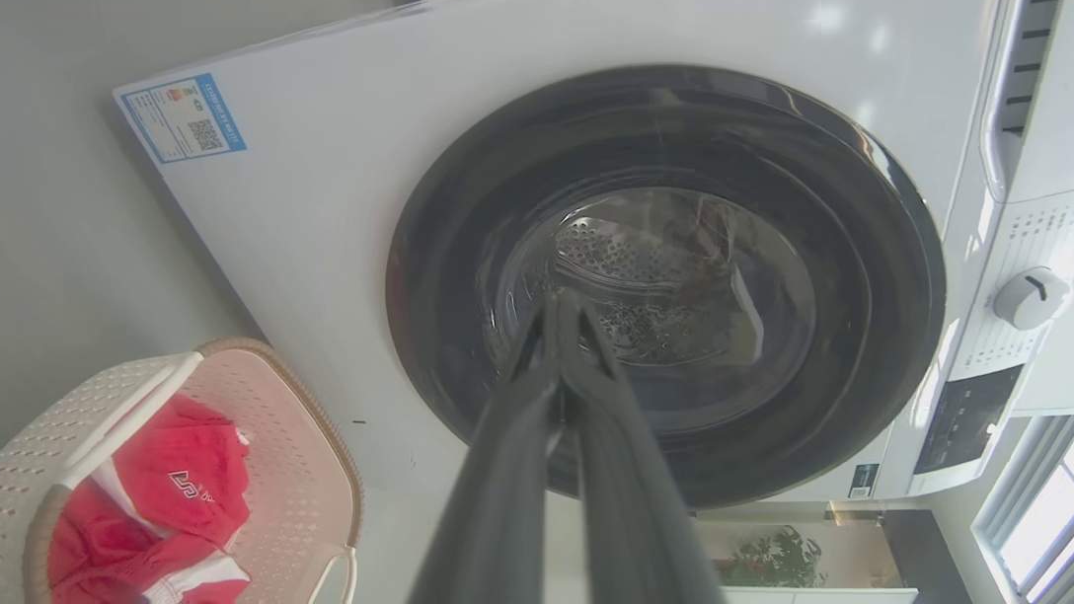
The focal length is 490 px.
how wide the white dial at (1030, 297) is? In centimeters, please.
5.0 centimeters
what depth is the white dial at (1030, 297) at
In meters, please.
0.413 meters
